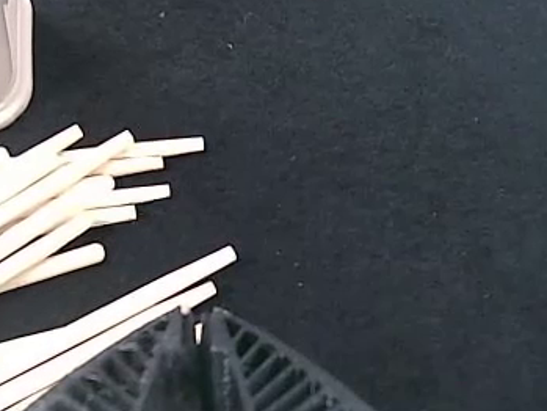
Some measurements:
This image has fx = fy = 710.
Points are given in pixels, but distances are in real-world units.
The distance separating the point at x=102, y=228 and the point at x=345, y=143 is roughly 8.3 centimeters.
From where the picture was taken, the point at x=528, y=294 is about 21.2 centimeters away.
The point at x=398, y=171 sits 23.0 centimeters from the camera.
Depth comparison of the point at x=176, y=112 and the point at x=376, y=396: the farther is the point at x=176, y=112.
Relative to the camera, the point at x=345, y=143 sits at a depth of 23.4 centimeters.
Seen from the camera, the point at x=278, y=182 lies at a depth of 22.5 centimeters.
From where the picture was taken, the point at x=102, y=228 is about 21.2 centimeters away.
